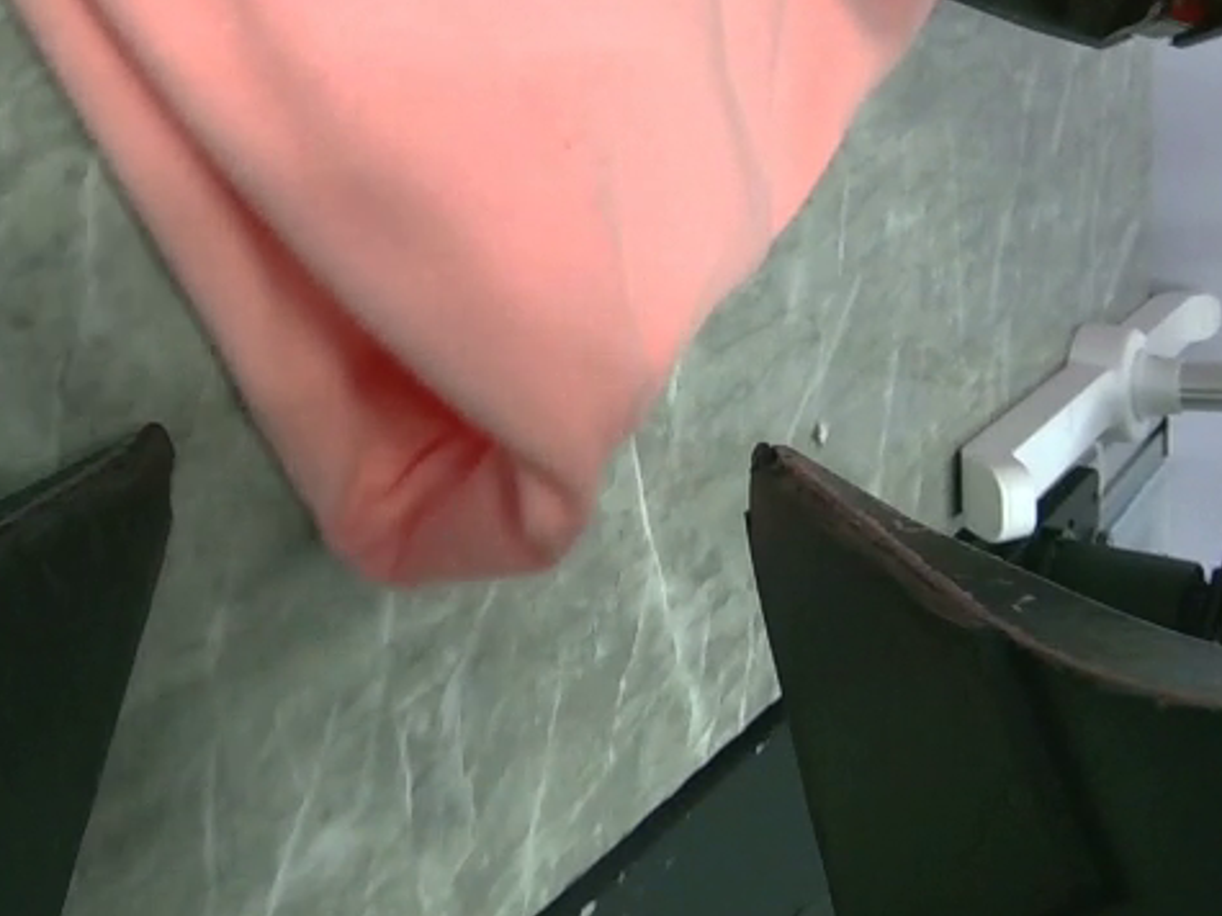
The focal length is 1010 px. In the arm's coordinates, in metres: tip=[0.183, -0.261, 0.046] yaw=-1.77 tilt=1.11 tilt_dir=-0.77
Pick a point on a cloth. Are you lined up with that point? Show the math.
Cloth: at (461, 37)
Going straight down, the gripper lands at: (347, 444)
Gap right in the picture ≈ 0.001 m
Gap up in the picture ≈ 0.062 m
Picture right, in the arm's axes = (cos(yaw), sin(yaw)) = (cos(-1.77), sin(-1.77)) = (-0.198, -0.980)
Picture up, in the arm's axes = (-sin(yaw), cos(yaw)) = (0.980, -0.198)
Move = gap right × picture right + gap up × picture up = 0.001 × (-0.198, -0.980) + 0.062 × (0.980, -0.198) = (0.061, -0.013) m
New position = tip + move = (0.183, -0.261) + (0.061, -0.013) = (0.244, -0.274) m
Length of the move = √(0.061² + (-0.013)²) = 0.062 m
Lined up (within 0.02 m)? 0.062 ≥ 0.02, so no
